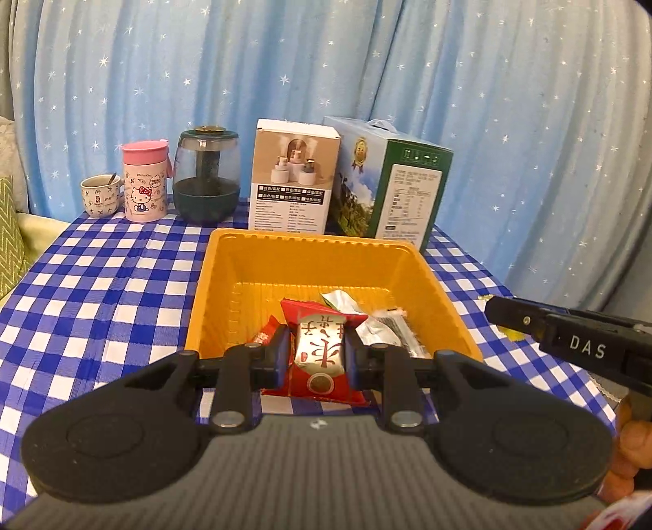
Input: does the ribbed yellow plastic tray at [261, 261] sit further than 90 centimetres away from the lens
Format: JSON
Output: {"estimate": false}
Input: What's the range from the camera to the red-and-silver wrapped snack packet at [318, 359]? Use cm. Format: JSON
Output: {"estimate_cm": 12.8}
Input: Straight-line distance, the red-and-silver wrapped snack packet at [318, 359] to point [393, 170]? Use cm. Format: JSON
Output: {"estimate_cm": 35.0}
Input: Estimate the real-world distance between point [123, 338] and the ribbed yellow plastic tray at [261, 261]. Use cm. Format: JSON
Output: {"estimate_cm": 19.4}
Input: Point [410, 24] vs point [162, 312]: how much deeper into the scene is the first? Use cm. Format: JSON
Output: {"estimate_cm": 23.2}
Input: Distance of point [322, 166] from the lens? Use cm. Format: JSON
Output: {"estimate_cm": 47.3}
